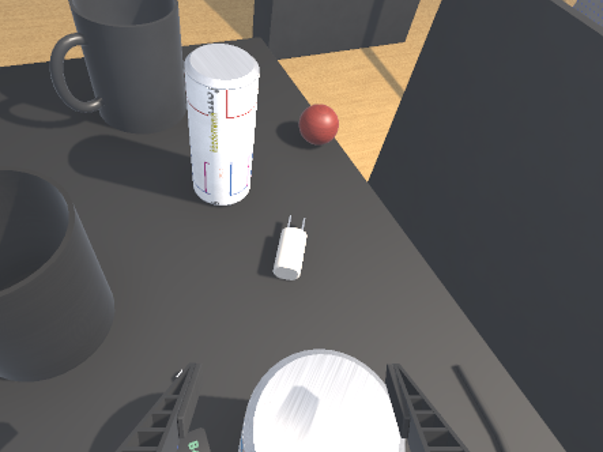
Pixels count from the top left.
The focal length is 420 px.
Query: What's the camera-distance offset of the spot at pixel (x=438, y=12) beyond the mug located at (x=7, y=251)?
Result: 40.5 centimeters
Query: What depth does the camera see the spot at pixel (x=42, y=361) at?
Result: 26.1 centimeters
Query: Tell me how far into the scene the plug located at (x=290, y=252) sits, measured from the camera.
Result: 34.6 centimeters
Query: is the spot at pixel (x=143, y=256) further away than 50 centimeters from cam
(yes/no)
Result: No
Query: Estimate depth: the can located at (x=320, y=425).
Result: 18.7 centimeters
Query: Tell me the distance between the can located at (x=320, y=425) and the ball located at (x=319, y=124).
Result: 30.8 centimeters
